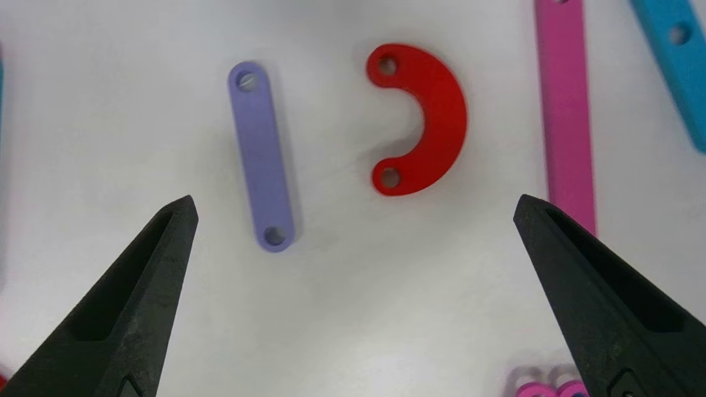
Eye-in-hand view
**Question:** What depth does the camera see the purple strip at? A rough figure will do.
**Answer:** Roughly 191 mm.

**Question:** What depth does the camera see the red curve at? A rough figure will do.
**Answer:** Roughly 188 mm.

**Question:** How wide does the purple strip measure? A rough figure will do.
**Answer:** Roughly 19 mm.

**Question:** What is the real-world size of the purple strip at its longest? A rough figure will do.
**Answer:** Roughly 89 mm.

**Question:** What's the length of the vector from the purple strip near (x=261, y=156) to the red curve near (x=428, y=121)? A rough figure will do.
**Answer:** Roughly 78 mm.

